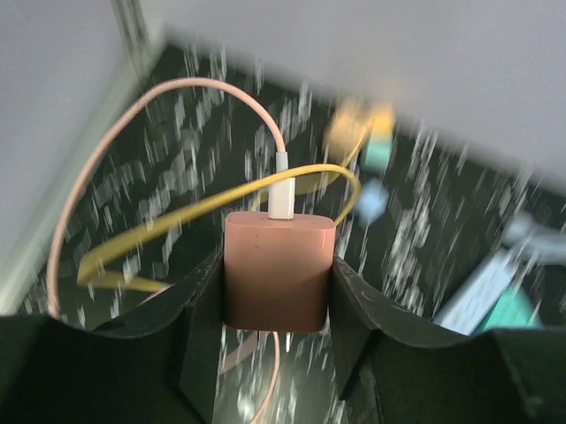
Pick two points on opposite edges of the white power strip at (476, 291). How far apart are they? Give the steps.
Actual span ≈ 5.5 cm
Edge pixels: (465, 282), (493, 306)
Span in pixels = √((493 - 465)² + (306 - 282)²) = 37 px
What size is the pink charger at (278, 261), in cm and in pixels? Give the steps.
Actual span ≈ 4.2 cm
Edge pixels: (275, 330), (280, 220)
Span in pixels = √((280 - 275)² + (330 - 220)²) = 110 px
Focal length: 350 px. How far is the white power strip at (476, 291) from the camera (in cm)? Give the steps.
Depth = focal length · actual span / span in pixels = 350 · 5.5 / 37 = 52.0 cm
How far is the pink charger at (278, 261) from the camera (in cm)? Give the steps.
Depth = focal length · actual span / span in pixels = 350 · 4.2 / 110 = 13.4 cm
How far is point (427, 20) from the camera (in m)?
0.459
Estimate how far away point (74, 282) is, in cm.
45.6
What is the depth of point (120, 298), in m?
0.461
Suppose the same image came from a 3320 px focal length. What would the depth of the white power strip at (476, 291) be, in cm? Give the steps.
Depth = focal length · actual span / span in pixels = 3320 · 5.5 / 37 = 493.5 cm
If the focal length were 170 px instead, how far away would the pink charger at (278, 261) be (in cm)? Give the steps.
Depth = focal length · actual span / span in pixels = 170 · 4.2 / 110 = 6.5 cm
